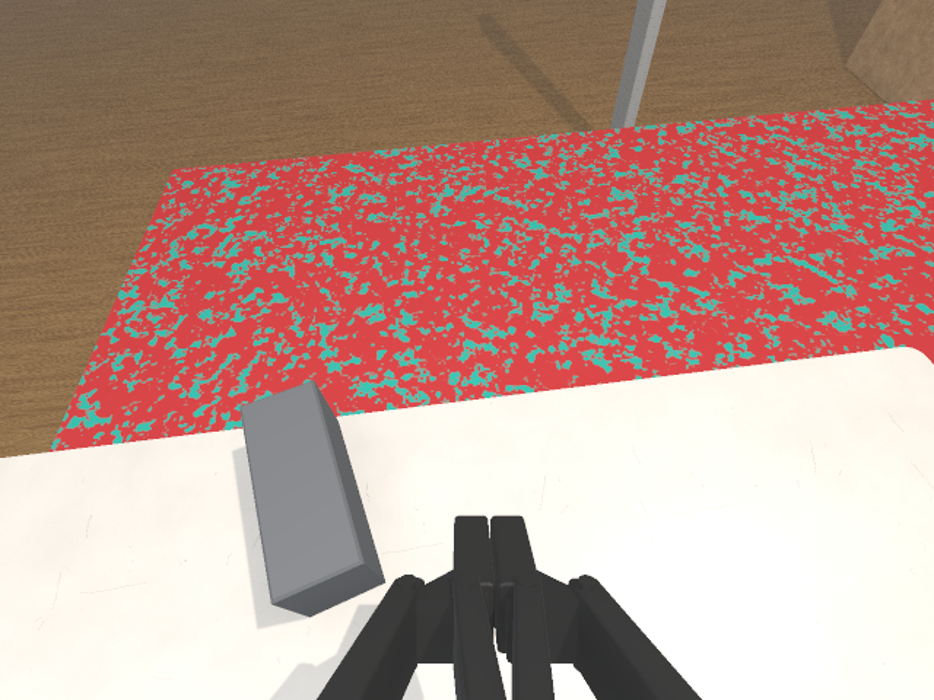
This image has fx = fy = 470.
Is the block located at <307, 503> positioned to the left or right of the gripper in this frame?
left

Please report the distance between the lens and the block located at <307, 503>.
226 millimeters

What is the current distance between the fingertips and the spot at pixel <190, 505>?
219 millimeters

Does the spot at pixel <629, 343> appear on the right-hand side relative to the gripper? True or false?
true

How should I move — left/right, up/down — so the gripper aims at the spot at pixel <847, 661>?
right: 177 millimeters, down: 98 millimeters

